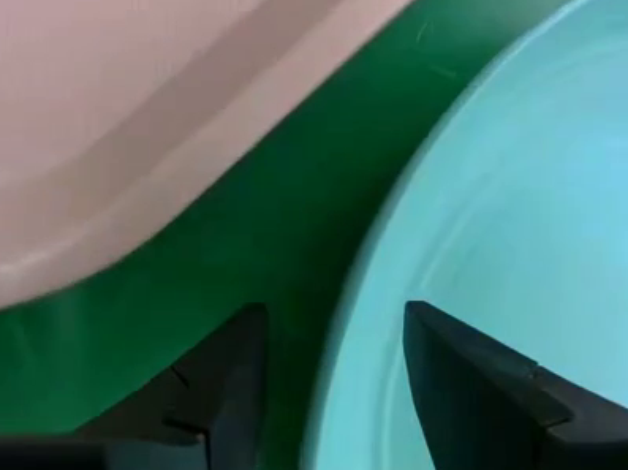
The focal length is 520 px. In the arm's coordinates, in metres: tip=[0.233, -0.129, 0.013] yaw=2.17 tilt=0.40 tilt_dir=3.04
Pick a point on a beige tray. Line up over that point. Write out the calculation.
Beige tray: at (37, 95)
Where the gripper would land: (340, 326)
Gap right in the picture: about -0.064 m
Gap up in the picture: about 0.050 m
Picture right, in the arm's axes = (cos(yaw), sin(yaw)) = (cos(2.17), sin(2.17)) = (-0.564, 0.826)
Picture up, in the arm's axes = (-sin(yaw), cos(yaw)) = (-0.826, -0.564)
Move = gap right * picture right + gap up * picture up = -0.064 * (-0.564, 0.826) + 0.050 * (-0.826, -0.564) = (-0.005, -0.081) m
Goal = tip + move = (0.233, -0.129) + (-0.005, -0.081) = (0.228, -0.210) m
Length of the move = sqrt((-0.005)^2 + (-0.081)^2) = 0.081 m
Lined up to begin with (within 0.02 m)? 0.081 >= 0.02, so no
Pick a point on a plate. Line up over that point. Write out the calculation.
Plate: at (592, 222)
Where the gripper would land: (340, 326)
Gap right in the picture: about 0.082 m
Gap up in the picture: about 0.023 m
Picture right, in the arm's axes = (cos(yaw), sin(yaw)) = (cos(2.17), sin(2.17)) = (-0.564, 0.826)
Picture up, in the arm's axes = (-sin(yaw), cos(yaw)) = (-0.826, -0.564)
Move = gap right * picture right + gap up * picture up = 0.082 * (-0.564, 0.826) + 0.023 * (-0.826, -0.564) = (-0.065, 0.055) m
Goal = tip + move = (0.233, -0.129) + (-0.065, 0.055) = (0.168, -0.074) m
Length of the move = sqrt((-0.065)^2 + 0.055^2) = 0.085 m
Lined up to begin with (within 0.02 m)? 0.085 >= 0.02, so no
